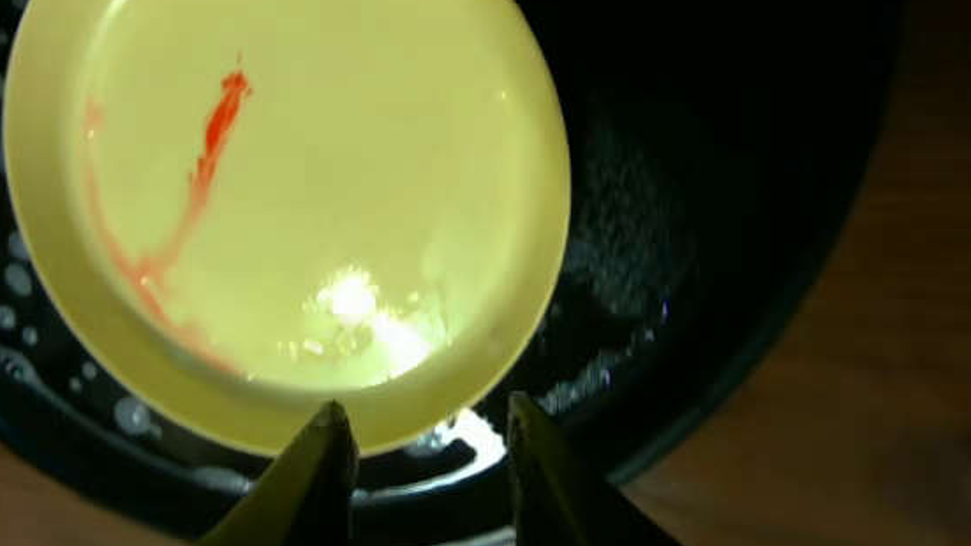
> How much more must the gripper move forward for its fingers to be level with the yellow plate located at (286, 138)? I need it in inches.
4.2 inches
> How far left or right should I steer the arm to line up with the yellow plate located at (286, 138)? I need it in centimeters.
left: 4.1 centimeters
